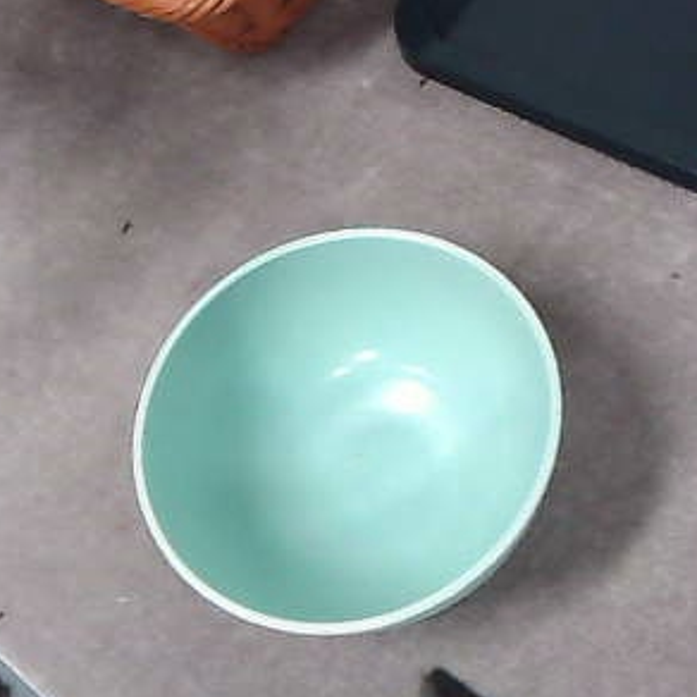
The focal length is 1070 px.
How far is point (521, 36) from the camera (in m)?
0.378
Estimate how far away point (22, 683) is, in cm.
36.7
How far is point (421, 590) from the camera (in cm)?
30.8
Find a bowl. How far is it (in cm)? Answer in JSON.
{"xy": [347, 430], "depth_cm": 34.9}
